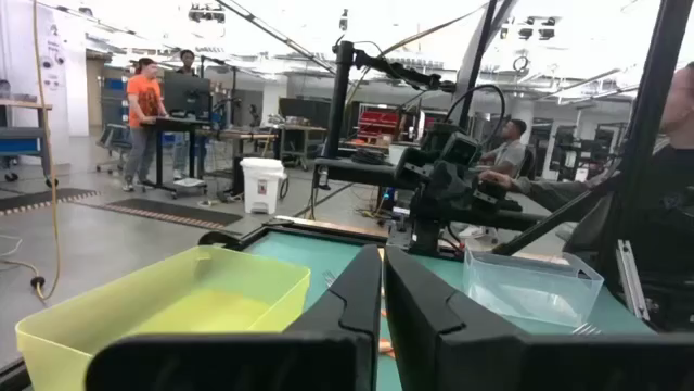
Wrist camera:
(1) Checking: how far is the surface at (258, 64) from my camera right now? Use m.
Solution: Maybe 5.63 m.
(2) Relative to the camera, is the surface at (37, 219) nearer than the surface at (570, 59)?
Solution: Yep.
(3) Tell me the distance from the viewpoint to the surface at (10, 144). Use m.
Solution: It's roughly 3.51 m from the lens.
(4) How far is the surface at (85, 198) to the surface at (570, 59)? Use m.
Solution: Approximately 6.47 m.
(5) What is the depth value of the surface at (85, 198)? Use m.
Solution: Somewhere near 4.09 m.
